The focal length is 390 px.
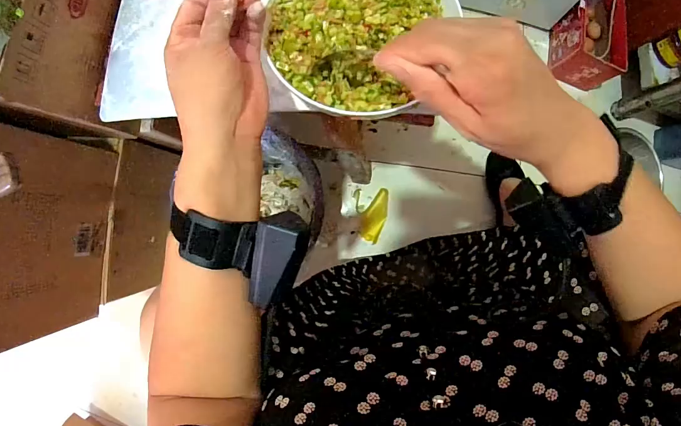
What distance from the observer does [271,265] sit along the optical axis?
259mm

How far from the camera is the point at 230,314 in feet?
0.905

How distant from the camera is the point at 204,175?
24.9cm

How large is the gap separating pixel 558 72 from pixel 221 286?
84.1 centimetres

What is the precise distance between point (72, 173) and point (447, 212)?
0.749m

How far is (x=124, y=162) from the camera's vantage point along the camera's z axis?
567 millimetres

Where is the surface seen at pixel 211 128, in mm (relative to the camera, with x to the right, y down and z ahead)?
(-85, -55, 242)

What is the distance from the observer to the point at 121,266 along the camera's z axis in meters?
0.588

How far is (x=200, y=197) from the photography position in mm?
252

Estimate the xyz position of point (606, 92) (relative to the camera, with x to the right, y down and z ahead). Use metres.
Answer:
(0.690, -0.319, 0.801)

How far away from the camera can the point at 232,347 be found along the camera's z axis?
0.274 metres

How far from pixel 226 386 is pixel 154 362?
65mm

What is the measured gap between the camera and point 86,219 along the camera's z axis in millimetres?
497

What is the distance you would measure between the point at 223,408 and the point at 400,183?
2.145 feet

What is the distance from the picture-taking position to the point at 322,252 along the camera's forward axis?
77.8 cm

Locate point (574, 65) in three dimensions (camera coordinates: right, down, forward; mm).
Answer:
(492, -315, 668)
